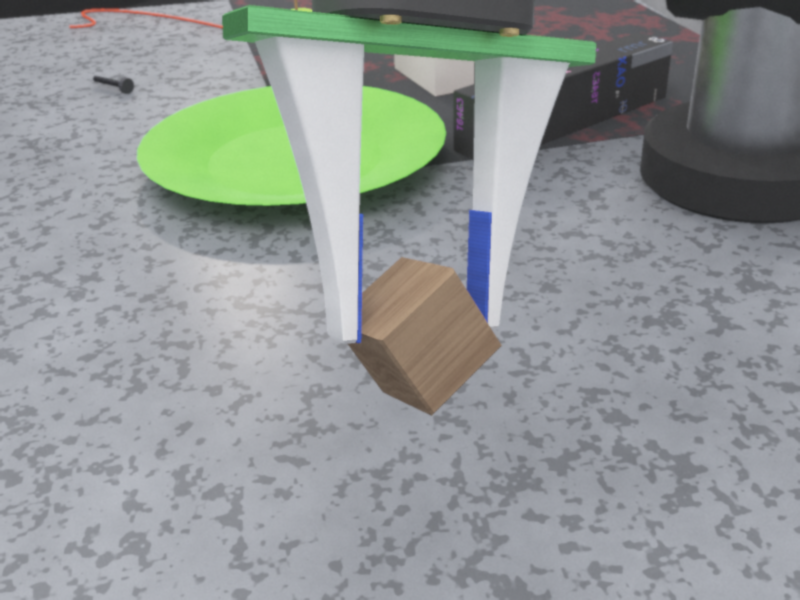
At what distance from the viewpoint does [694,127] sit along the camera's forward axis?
58.9 cm

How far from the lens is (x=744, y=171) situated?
0.549 meters

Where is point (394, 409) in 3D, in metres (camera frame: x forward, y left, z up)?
(0.426, 0.003, -0.051)

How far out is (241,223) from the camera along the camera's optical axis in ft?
1.932

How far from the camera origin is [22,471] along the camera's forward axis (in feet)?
1.308

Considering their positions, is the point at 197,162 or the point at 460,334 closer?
the point at 460,334

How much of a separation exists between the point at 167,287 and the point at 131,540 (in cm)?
19.4

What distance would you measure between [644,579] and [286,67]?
0.774 feet

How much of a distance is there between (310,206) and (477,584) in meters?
0.181

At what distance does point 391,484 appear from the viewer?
0.384 metres

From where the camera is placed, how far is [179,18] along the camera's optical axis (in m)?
0.995

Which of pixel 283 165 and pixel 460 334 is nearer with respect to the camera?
pixel 460 334

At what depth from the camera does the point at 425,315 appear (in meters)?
0.226

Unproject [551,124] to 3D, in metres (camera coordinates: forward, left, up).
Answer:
(0.674, -0.112, 0.130)

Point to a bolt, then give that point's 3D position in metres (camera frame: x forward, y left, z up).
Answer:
(122, 85), at (0.794, 0.242, 0.187)

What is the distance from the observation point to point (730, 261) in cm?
52.8

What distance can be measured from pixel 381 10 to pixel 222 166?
0.467 meters

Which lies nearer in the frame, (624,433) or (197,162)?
(624,433)
